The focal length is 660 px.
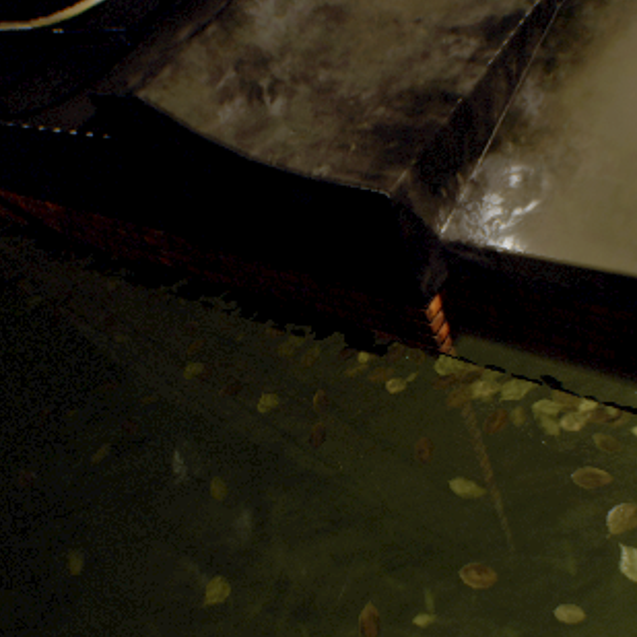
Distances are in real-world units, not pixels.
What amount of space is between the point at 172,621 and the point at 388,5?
6.53m

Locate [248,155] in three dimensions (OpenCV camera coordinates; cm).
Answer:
(-30, -69, 292)

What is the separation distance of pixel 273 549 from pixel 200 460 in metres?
1.53

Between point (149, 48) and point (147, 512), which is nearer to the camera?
point (149, 48)

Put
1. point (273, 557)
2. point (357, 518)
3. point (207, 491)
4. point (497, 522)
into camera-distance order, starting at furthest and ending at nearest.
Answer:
point (207, 491) → point (273, 557) → point (357, 518) → point (497, 522)

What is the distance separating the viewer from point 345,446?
552cm

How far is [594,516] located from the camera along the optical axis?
4213 millimetres

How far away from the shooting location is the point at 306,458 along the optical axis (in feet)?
21.7

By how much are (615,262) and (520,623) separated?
13.4 ft

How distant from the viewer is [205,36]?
326 cm

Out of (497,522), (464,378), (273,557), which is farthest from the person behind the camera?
(273,557)

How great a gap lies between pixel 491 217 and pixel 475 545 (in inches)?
144

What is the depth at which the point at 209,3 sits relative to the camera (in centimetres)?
352

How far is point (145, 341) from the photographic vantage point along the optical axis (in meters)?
6.73

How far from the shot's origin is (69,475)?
912cm

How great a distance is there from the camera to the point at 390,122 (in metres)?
2.82

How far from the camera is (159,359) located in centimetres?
698

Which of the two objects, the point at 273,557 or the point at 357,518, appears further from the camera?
the point at 273,557

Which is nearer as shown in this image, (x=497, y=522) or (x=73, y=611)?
(x=497, y=522)

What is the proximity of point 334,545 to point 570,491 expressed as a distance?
308cm

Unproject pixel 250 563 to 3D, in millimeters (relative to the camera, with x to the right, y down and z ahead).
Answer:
(-740, 2694, 7005)

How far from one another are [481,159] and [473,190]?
17 cm

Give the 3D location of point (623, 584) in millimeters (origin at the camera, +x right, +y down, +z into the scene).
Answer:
(2305, 2017, 4791)
